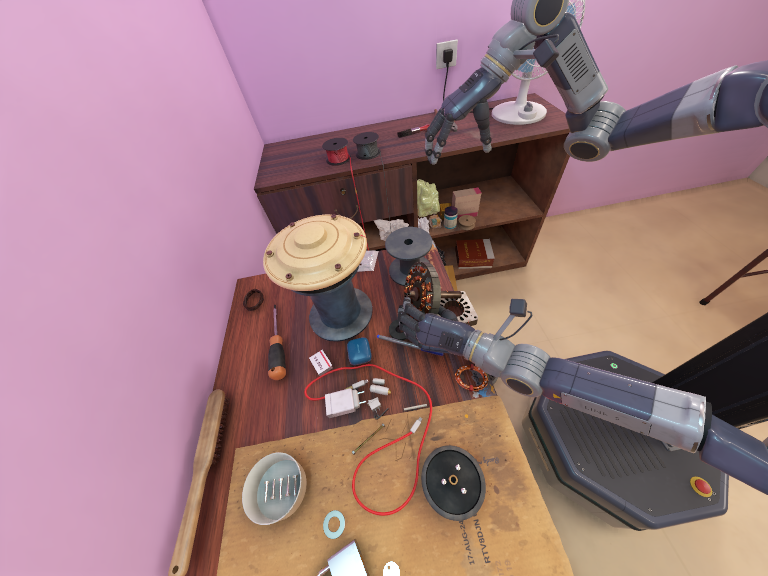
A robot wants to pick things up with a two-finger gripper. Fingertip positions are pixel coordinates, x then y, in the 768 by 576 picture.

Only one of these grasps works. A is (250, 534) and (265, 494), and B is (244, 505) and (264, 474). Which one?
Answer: A

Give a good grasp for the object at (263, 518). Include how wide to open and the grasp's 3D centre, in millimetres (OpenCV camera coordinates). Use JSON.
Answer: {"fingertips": [[243, 480], [268, 486]], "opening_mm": 45, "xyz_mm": [-212, 323, 473]}

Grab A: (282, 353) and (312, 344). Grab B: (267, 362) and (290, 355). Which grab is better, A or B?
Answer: B

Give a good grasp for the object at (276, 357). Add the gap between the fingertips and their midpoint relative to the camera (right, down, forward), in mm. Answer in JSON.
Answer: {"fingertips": [[266, 363], [291, 355]], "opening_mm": 54, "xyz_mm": [-226, 154, 618]}

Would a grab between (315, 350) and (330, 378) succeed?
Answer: Yes

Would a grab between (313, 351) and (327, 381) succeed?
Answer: Yes

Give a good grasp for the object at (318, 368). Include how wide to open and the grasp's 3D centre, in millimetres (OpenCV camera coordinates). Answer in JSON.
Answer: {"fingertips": [[309, 370], [334, 358]], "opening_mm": 54, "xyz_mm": [-130, 161, 604]}

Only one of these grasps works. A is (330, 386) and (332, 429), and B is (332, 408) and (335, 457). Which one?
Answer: A

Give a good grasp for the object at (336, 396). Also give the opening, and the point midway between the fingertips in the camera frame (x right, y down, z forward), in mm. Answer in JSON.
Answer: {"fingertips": [[343, 387], [347, 419]], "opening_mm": 61, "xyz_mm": [-73, 219, 545]}

